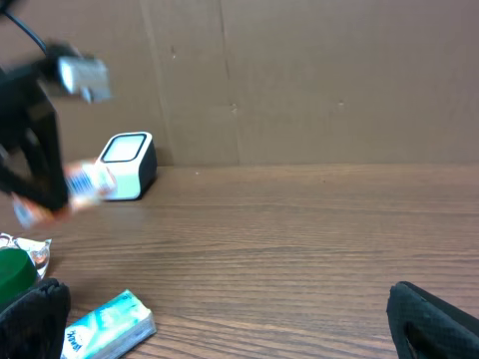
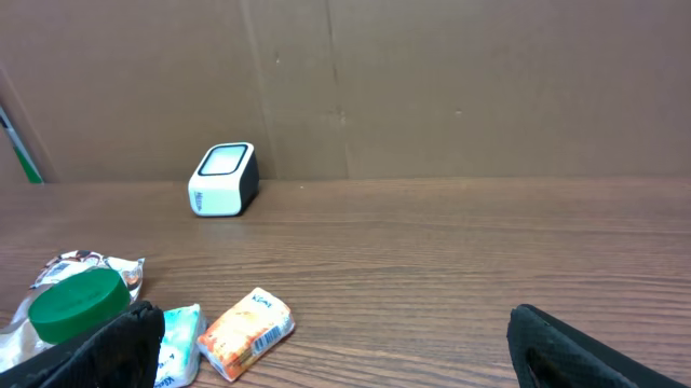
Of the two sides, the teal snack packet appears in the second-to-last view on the left.
